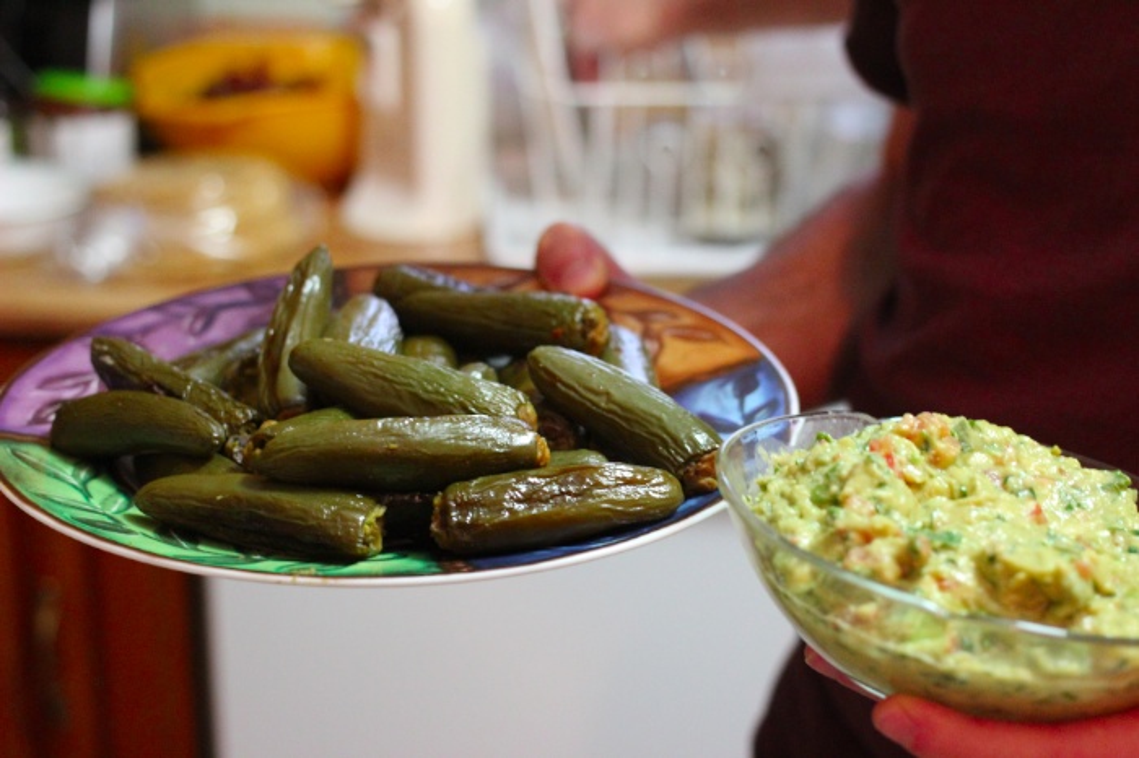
From the viewpoint of this photo, the green jar lid seen at (82, 88) is 128.8 centimetres away.
The range from the camera to point (179, 420) is 72.6 centimetres.
The actual distance between the green jar lid seen at (82, 88) and point (970, 122) is close to 74.2 centimetres.
The real-world distance between point (179, 420) and point (1076, 420) is approximately 40.5 centimetres.
